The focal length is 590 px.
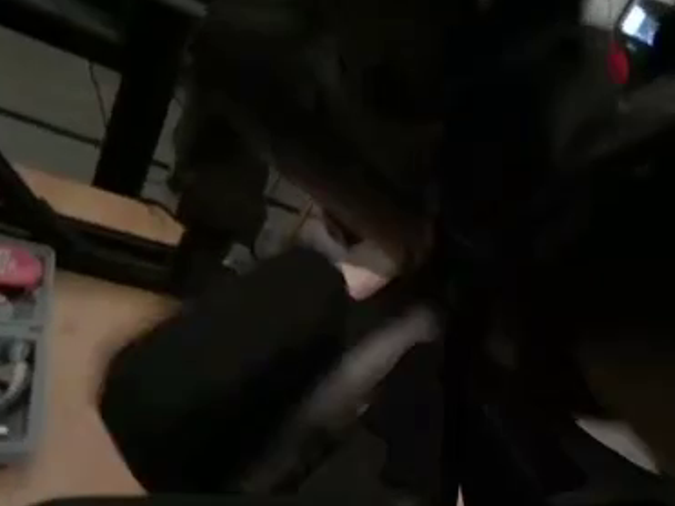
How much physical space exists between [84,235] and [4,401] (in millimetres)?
242

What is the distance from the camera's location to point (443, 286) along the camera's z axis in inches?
4.31

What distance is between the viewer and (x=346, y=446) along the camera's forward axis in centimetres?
6.7

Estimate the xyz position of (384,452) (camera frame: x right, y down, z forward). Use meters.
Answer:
(0.005, 0.022, 0.065)

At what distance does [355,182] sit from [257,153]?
44mm

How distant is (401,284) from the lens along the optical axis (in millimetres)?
118

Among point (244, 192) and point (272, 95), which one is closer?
point (272, 95)

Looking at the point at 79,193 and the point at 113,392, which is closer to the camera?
the point at 113,392

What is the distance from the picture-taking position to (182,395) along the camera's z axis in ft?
0.274

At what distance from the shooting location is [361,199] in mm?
135

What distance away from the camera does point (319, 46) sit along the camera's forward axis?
0.152 metres

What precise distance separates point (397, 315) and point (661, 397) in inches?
1.91

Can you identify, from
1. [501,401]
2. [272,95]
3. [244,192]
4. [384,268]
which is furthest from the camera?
[244,192]

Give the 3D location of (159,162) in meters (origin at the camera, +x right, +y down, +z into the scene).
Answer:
(-0.304, -0.154, 1.052)

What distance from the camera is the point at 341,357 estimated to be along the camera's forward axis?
4.04 inches

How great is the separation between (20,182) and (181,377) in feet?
1.913

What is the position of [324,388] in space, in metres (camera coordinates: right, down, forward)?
(-0.002, 0.023, 0.100)

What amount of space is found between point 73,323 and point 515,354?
552 millimetres

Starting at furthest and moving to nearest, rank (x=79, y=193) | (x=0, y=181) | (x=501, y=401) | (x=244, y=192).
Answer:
(x=79, y=193)
(x=0, y=181)
(x=244, y=192)
(x=501, y=401)

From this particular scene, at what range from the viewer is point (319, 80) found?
14.7cm

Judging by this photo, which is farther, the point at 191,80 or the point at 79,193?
the point at 79,193

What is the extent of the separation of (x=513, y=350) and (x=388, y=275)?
32 mm

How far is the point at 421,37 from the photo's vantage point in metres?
0.108
